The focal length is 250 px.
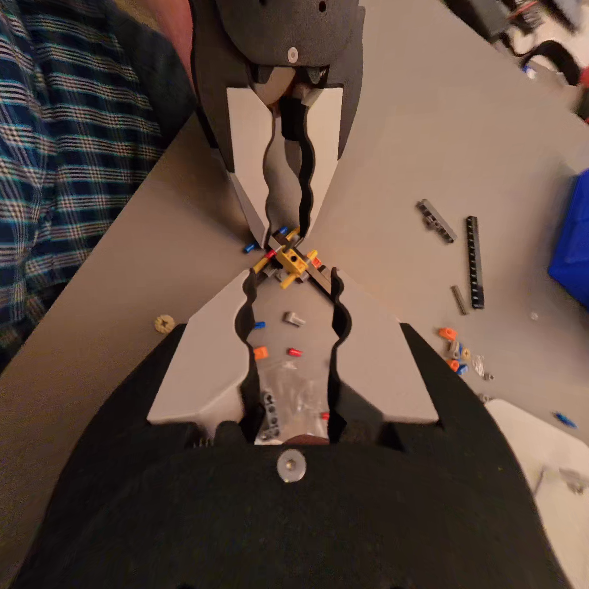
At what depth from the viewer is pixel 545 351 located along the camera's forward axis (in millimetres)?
277

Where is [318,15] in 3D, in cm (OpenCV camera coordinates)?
(1.2, -13.5, 12.0)

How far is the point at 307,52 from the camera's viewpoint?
0.127 meters

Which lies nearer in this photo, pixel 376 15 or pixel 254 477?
pixel 254 477

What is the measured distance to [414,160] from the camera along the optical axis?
0.272m

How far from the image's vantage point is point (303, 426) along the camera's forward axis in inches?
7.61

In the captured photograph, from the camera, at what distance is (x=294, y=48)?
12.4cm

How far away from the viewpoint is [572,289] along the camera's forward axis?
0.292 m

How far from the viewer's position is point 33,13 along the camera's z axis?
0.166 meters

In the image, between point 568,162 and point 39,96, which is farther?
point 568,162

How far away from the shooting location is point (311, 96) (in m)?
0.151

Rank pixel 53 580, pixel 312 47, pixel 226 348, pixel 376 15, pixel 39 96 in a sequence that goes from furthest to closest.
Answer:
pixel 376 15 > pixel 39 96 > pixel 312 47 > pixel 226 348 > pixel 53 580

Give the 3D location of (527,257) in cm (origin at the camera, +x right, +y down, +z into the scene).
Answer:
(27.8, -4.4, 29.4)

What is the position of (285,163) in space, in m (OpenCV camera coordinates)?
(-0.009, -0.120, 0.228)

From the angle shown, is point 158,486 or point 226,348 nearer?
point 158,486

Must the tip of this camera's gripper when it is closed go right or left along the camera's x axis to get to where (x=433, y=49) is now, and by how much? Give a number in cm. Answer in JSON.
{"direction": "right", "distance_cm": 17.4}

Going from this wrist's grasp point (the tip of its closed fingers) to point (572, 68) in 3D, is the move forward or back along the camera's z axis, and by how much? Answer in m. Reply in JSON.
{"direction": "forward", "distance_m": 0.238}

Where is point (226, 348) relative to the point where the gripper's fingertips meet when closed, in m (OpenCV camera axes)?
(-0.023, 0.032, -0.071)

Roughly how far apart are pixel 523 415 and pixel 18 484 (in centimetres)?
40.7

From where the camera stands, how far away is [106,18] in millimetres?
193

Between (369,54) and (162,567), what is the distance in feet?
1.339

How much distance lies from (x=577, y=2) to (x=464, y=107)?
406 mm

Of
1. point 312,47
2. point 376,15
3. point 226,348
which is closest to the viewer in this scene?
point 226,348

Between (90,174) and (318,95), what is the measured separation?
174 millimetres

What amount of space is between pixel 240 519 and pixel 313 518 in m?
0.013

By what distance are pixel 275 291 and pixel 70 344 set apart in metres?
0.143

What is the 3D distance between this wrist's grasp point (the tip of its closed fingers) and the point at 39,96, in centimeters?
19.9
